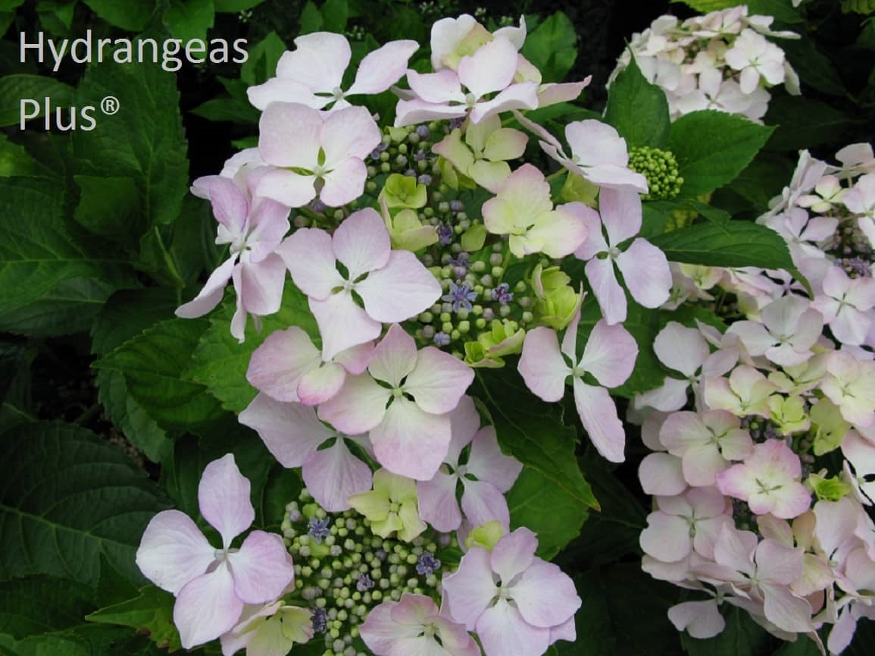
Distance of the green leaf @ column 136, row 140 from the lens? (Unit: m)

0.396 meters

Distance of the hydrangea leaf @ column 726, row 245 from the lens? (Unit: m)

0.363 meters

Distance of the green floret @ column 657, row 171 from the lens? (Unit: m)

0.404 meters

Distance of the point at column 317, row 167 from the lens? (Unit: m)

0.306 meters

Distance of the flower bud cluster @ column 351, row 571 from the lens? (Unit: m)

0.324 meters

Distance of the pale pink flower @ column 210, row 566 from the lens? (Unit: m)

0.320 meters

